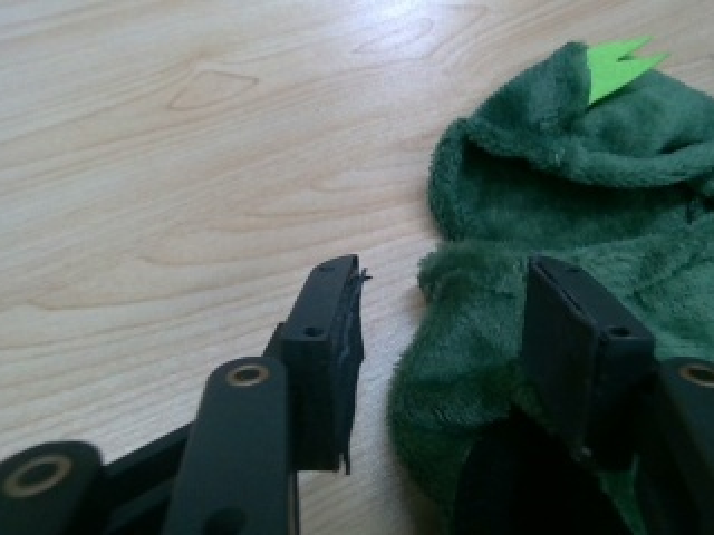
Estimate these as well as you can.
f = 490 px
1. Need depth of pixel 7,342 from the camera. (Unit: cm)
Roughly 13.1 centimetres.
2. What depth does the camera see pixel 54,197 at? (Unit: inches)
Roughly 5.9 inches.
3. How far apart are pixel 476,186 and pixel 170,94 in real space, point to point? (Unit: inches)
Roughly 4.2 inches.
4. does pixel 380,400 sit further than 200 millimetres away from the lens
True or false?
False.
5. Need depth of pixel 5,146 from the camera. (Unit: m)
Roughly 0.157 metres.
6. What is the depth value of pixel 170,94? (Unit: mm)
Roughly 168 millimetres.
